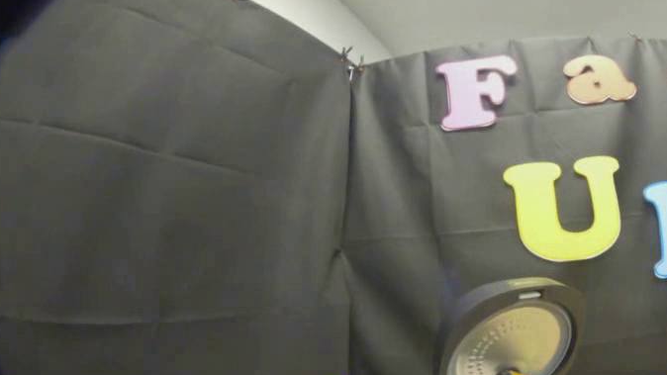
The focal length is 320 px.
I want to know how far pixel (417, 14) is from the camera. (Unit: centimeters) 248.4 cm
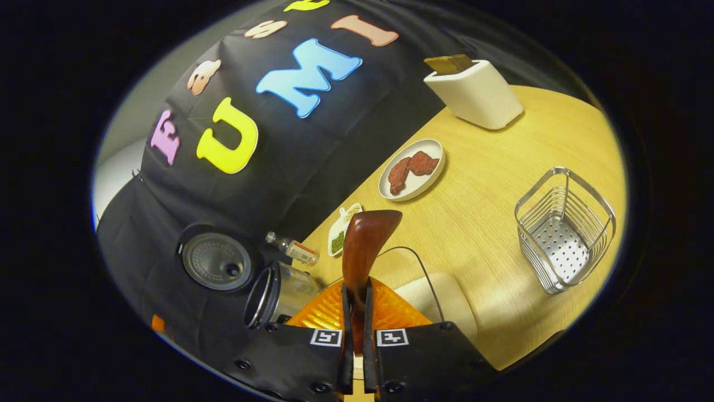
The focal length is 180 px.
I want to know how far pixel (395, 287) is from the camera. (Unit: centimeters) 28.5 cm
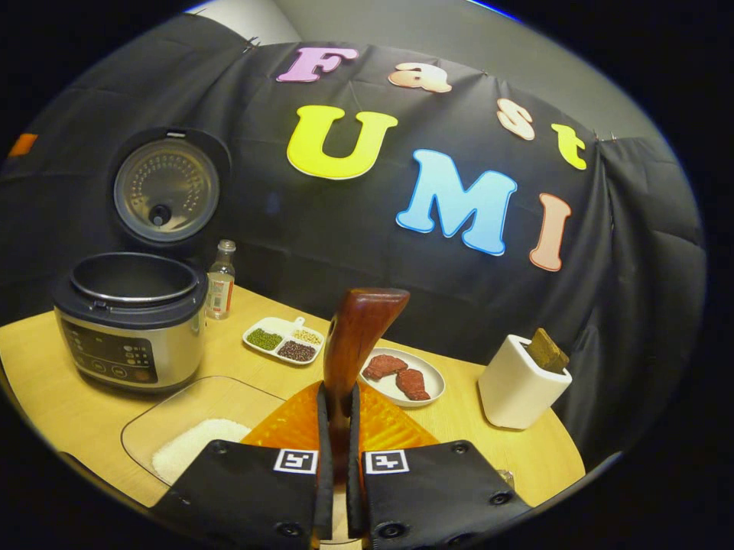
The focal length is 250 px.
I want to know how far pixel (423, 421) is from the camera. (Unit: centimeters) 35.4 cm
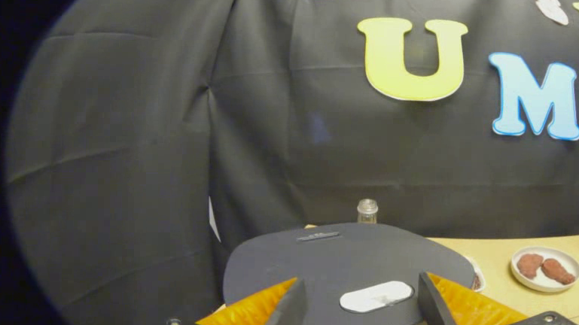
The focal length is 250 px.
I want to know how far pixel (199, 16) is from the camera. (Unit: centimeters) 75.7 cm
